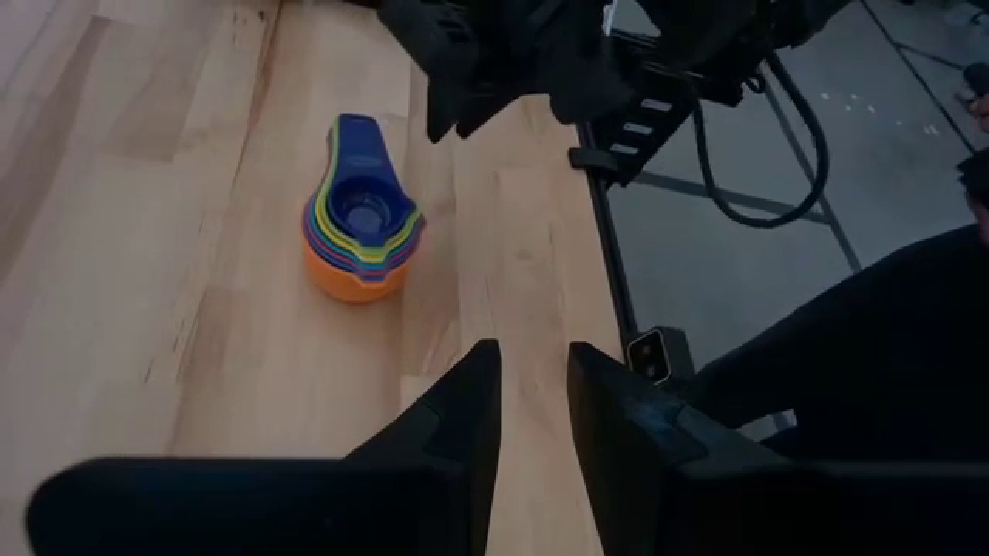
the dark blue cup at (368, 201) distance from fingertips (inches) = 10.9
